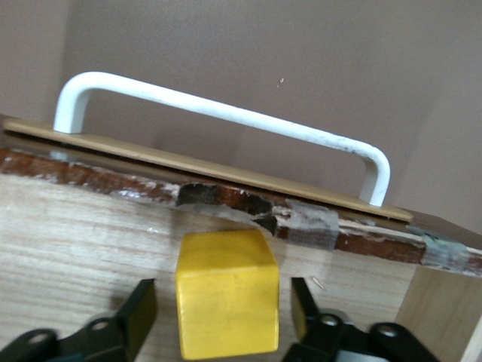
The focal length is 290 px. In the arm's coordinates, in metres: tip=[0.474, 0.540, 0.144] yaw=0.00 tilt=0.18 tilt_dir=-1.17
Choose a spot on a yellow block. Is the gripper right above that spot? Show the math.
Yellow block: at (227, 293)
Spot straight below the gripper: (223, 288)
Offset right in the image ≈ 0.002 m
Offset up in the image ≈ 0.015 m
Image right, in the arm's axes = (cos(yaw), sin(yaw)) = (cos(0.00), sin(0.00)) = (1.000, 0.000)
Image up, in the arm's axes = (-sin(yaw), cos(yaw)) = (0.000, 1.000)
Move = offset right × image right + offset up × image up = 0.002 × (1.000, 0.000) + 0.015 × (0.000, 1.000) = (0.002, 0.015) m
Goal = tip + move = (0.474, 0.540) + (0.002, 0.015) = (0.476, 0.555) m
Length of the move = √(0.002² + 0.015²) = 0.015 m
Lined up (within 0.02 m)? 0.015 < 0.02, so yes
